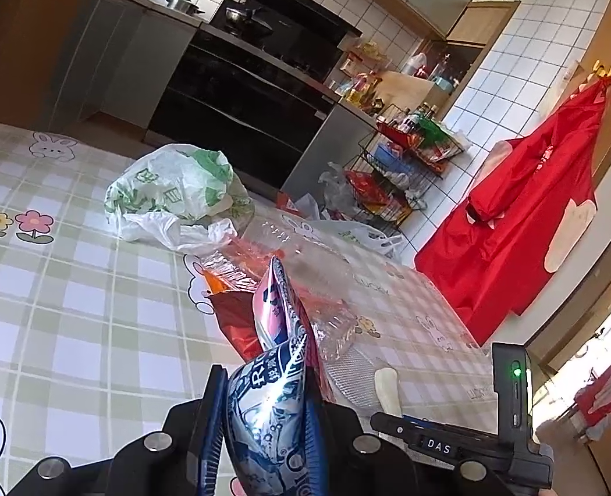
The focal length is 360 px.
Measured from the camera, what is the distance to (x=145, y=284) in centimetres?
31.2

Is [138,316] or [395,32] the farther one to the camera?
[395,32]

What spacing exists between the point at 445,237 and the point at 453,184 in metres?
0.526

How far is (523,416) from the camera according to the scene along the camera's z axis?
0.208 metres

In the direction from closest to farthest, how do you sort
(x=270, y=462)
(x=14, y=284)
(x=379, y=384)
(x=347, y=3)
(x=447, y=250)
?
(x=270, y=462)
(x=14, y=284)
(x=379, y=384)
(x=447, y=250)
(x=347, y=3)

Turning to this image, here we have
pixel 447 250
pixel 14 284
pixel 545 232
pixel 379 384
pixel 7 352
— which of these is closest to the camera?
pixel 7 352

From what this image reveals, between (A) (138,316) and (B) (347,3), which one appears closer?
(A) (138,316)

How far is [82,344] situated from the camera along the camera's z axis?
0.711 ft

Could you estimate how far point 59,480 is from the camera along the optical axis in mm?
51

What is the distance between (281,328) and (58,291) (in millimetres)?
226

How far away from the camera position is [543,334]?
3.420 metres

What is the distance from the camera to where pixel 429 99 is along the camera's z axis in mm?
1835

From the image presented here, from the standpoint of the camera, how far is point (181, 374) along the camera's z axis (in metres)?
0.254

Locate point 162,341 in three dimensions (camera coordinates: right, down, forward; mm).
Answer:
(-117, 76, 269)

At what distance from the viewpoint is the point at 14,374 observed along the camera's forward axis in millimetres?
162

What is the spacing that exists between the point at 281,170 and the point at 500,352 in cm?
207.3

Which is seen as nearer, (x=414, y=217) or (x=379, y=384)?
(x=379, y=384)

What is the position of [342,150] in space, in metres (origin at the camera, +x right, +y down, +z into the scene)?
(0.235, -0.599, 2.150)

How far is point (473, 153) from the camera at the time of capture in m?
1.571

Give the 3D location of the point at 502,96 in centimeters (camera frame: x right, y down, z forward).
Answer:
(101.2, -77.7, 149.9)

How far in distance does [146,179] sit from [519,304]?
1105 mm

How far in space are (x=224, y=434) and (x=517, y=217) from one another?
1058mm

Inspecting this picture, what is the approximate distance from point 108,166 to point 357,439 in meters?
0.505
